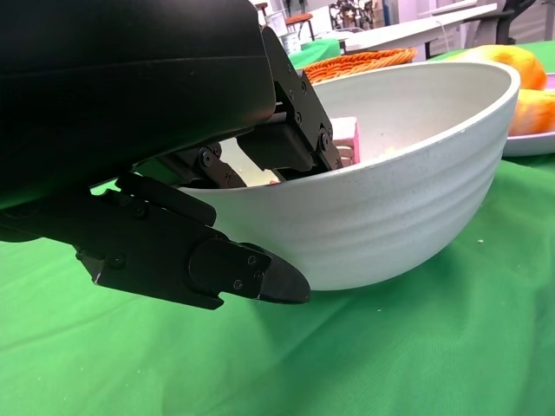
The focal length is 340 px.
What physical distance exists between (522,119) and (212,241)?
0.936 feet

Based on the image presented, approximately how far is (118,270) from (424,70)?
0.239 metres

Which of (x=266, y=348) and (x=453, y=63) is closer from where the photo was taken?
(x=266, y=348)

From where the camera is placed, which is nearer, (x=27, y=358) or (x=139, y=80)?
(x=139, y=80)

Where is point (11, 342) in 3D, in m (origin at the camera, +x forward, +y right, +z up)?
(0.248, -0.201, -0.099)

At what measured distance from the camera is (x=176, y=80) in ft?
0.233

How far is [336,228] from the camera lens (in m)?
0.134

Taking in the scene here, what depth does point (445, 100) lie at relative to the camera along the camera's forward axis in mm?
226

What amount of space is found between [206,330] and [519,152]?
275 millimetres

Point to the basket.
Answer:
(360, 63)

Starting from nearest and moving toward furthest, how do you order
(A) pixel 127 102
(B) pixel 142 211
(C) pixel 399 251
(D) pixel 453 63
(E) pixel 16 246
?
(A) pixel 127 102 < (B) pixel 142 211 < (C) pixel 399 251 < (D) pixel 453 63 < (E) pixel 16 246

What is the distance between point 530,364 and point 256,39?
0.542 ft

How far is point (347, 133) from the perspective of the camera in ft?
0.732

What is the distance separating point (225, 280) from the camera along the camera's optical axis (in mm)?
106

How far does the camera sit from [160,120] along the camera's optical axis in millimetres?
70

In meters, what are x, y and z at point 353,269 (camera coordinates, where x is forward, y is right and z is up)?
(0.153, 0.032, -0.028)

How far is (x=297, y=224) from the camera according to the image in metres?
0.129

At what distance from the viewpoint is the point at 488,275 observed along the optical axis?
184 mm
